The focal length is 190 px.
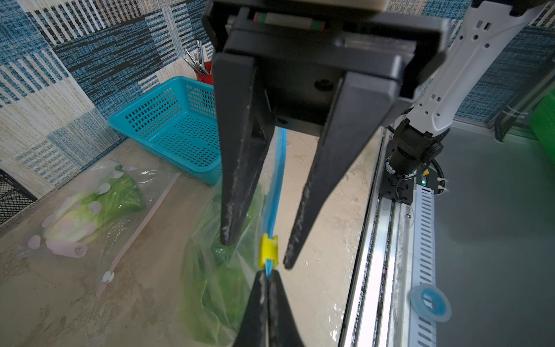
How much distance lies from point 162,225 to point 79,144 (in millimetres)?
349

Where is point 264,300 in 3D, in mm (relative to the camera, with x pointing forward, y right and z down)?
(74, -2, 47)

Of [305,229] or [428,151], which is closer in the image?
[305,229]

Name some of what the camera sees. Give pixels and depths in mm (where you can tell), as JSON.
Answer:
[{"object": "zip strip", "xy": [275, 195]}, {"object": "slider", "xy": [268, 251], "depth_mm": 99}]

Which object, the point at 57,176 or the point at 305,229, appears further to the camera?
the point at 57,176

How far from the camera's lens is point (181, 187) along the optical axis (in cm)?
48.4

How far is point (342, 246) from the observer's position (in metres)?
0.395

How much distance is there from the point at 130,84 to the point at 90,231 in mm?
418

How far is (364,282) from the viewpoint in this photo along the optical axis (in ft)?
1.173

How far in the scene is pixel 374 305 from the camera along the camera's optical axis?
1.103 ft

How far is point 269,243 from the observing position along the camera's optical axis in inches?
4.01

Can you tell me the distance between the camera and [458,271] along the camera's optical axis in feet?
1.191

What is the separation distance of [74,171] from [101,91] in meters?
0.219

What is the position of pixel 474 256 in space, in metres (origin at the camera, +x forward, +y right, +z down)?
(0.378, 0.402, 0.162)

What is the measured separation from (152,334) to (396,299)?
416mm

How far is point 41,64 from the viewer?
0.422 m

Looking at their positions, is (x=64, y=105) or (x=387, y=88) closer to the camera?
(x=387, y=88)

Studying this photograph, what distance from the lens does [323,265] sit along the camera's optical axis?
1.226 ft
